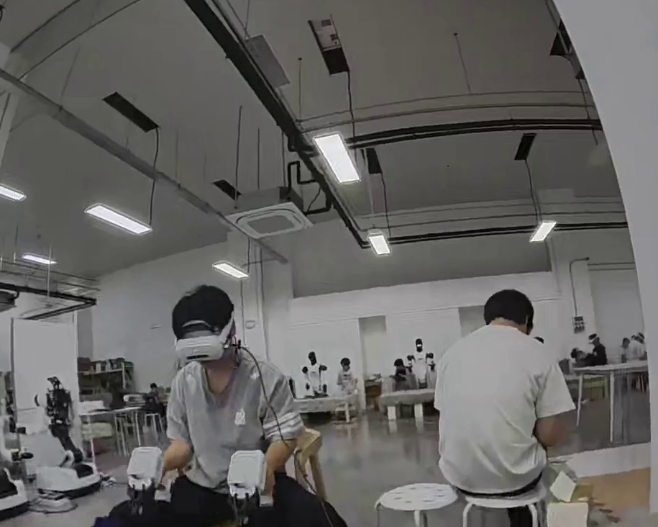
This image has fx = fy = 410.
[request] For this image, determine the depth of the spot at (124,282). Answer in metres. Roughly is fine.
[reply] Roughly 10.68 m
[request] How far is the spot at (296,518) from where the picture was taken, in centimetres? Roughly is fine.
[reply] Roughly 101 cm
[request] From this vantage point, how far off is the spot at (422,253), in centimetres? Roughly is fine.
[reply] Roughly 914 cm
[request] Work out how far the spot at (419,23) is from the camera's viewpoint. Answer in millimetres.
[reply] Roughly 5034 mm
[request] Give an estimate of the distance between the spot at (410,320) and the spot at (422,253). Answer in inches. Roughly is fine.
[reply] Roughly 62 in
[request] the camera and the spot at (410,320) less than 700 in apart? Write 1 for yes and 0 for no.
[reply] 1
